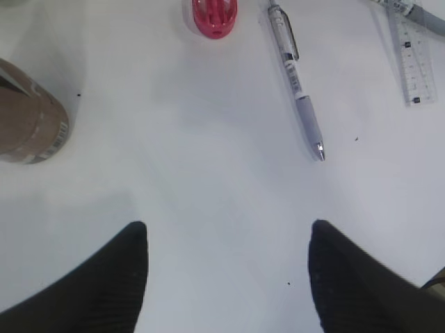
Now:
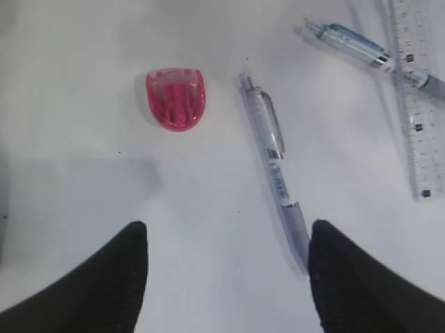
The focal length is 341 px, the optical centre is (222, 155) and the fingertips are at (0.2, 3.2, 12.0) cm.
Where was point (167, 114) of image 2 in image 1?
[207, 17]
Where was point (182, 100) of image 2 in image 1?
[219, 9]
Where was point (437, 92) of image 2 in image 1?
[421, 17]
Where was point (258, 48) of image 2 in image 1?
out of view
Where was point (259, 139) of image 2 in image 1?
[277, 48]
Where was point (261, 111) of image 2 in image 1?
[280, 23]
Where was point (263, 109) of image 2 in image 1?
[282, 22]
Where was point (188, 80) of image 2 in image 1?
out of view
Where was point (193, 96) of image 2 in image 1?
[227, 9]
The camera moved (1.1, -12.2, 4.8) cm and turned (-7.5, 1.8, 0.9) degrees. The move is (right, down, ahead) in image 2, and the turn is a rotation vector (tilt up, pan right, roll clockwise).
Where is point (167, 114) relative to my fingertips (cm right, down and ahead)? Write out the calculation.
Same point in image 1: (207, 17)
Lens distortion: small
Without the rotation = (207, 17) rotated by (7.5, -1.8, -0.9) degrees = (192, -38)
Parallax in y = -38 - 114 = -152 px
Pixels from centre = -38 - 155 = -193 px
Depth = (focal length * move down - pixels from centre * move ahead) / parallax = (341 * (-12.2) - (-193) * 4.8) / (-152) = (-4160.2 - (-926.4)) / (-152) = -3233.8 / (-152) = 21.3 cm
Right of the camera = (x - centre x) * depth / focal length = (167 - 222) * 21.3 / 341 = -3.4 cm
Down from the camera = (y - centre y) * depth / focal length = (114 - 155) * 21.3 / 341 = -2.6 cm
From the fingertips = (right, down, depth) - fingertips = (-3.4, -2.6, 21.3) - (0.2, 3.2, 12.0) = (-3.6, -5.8, 9.3) cm
Between the fingers? no
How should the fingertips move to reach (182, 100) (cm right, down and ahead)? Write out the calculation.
Same point in image 1: (219, 9)
Lens distortion: small
Without the rotation = (219, 9) rotated by (7.5, -1.8, -0.9) degrees = (205, -47)
Parallax in y = -47 - 100 = -147 px
Pixels from centre = -47 - 155 = -202 px
Depth = (focal length * move down - pixels from centre * move ahead) / parallax = (341 * (-12.2) - (-202) * 4.8) / (-147) = (-4160.2 - (-969.6)) / (-147) = -3190.6 / (-147) = 21.7 cm
Right of the camera = (x - centre x) * depth / focal length = (182 - 222) * 21.7 / 341 = -2.5 cm
Down from the camera = (y - centre y) * depth / focal length = (100 - 155) * 21.7 / 341 = -3.5 cm
From the fingertips = (right, down, depth) - fingertips = (-2.5, -3.5, 21.7) - (0.2, 3.2, 12.0) = (-2.7, -6.7, 9.7) cm
Between the fingers? no
